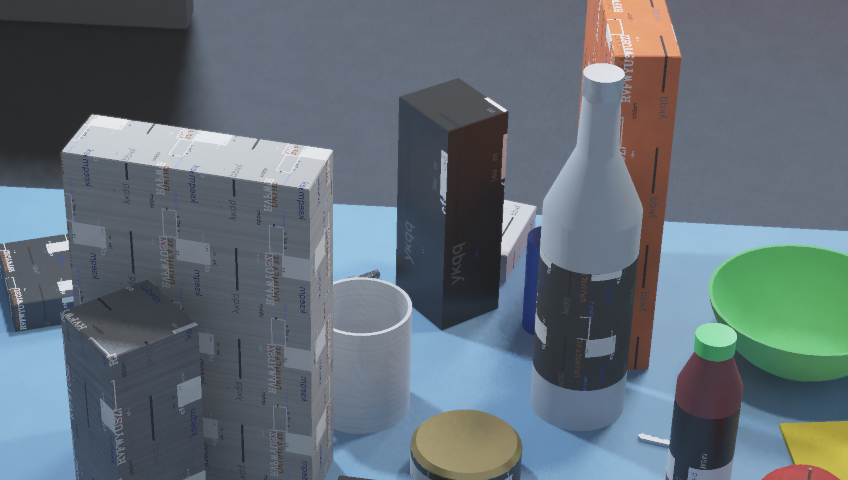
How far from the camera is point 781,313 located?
5.541 ft

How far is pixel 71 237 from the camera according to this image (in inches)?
55.08

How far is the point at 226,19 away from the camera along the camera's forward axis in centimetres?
412.0

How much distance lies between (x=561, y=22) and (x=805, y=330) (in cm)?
252.6

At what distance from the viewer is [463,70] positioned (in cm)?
395.3

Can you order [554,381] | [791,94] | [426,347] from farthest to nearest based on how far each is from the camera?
1. [791,94]
2. [426,347]
3. [554,381]

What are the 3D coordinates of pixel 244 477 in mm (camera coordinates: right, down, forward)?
(-135, 179, 1480)

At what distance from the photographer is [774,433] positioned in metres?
1.56

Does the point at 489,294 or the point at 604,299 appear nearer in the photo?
the point at 604,299

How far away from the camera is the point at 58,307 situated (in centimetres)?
165.5

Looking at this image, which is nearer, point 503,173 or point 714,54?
point 503,173

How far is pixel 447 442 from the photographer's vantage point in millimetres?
1489

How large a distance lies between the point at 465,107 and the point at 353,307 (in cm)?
18.7

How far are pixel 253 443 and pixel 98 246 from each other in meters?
0.19

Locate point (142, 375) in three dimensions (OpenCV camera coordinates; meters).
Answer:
(-0.193, 0.093, 1.343)

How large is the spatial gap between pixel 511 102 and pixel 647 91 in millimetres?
2363

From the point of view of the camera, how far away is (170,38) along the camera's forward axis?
404.2cm
